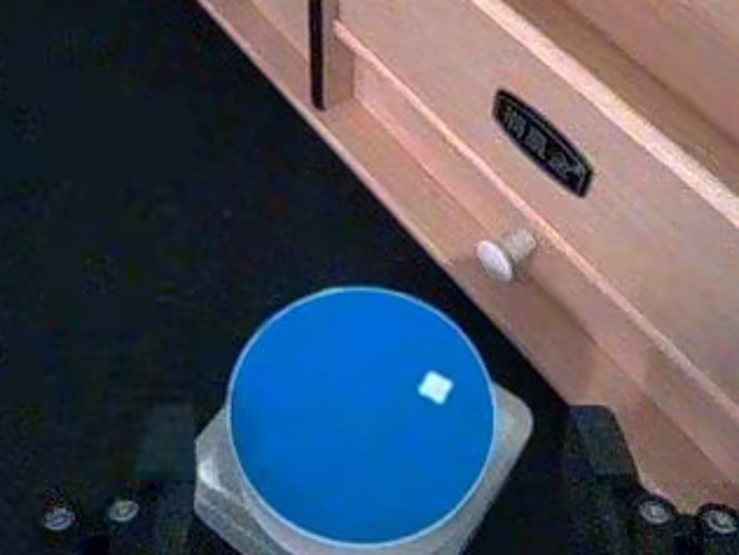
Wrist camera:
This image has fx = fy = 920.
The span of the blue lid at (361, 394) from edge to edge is 52mm.
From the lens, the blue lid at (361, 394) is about 186mm away.
